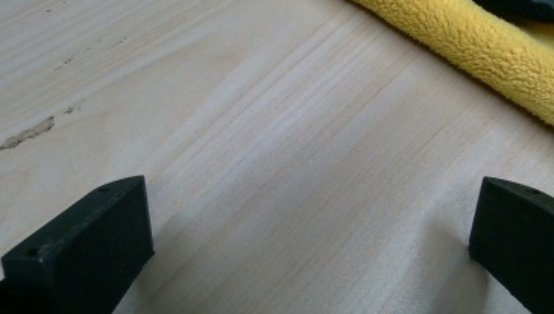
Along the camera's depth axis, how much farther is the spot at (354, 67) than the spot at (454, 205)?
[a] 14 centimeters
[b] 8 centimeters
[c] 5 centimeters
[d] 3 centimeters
[d]
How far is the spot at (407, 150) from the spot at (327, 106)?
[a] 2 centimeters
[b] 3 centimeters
[b]
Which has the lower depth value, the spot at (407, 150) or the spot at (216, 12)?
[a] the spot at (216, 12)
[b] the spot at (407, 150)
[b]
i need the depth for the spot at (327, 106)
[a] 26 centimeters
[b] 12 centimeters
[b]
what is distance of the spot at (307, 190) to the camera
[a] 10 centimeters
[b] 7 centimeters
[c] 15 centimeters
[a]
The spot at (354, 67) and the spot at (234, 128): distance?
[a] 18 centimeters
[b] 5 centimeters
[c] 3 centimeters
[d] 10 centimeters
[b]
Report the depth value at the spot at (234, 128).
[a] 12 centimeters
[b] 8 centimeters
[a]
